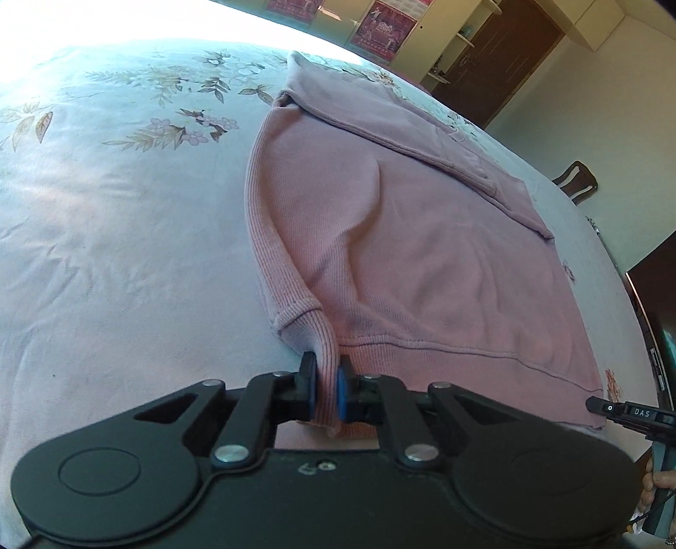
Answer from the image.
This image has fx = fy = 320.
Q1. How far does the pink ribbed sweater at x=422, y=251 lie from the point of view of this shot? Use inches. Digits only.
A1. 10.5

Q2. Pixel x=197, y=298 — depth? Use inches. Digits only.
A2. 6.0

Q3. Is pixel x=472, y=404 more than 2 inches from where the picture was taken? True or false?
A3. True

Q4. How far away does pixel x=211, y=72 sit from the point where this was shot? Use inches. Digits only.
A4. 12.0

Q5. From the camera, how far is pixel x=481, y=85? Use inches. Digits only.
A5. 110.5

Q6. So is the wooden chair at x=576, y=182 further from the camera than 39 inches, would you say? True or false?
A6. True

Q7. distance camera the dark door at x=500, y=48
Use inches. Digits only.
A7. 95.2

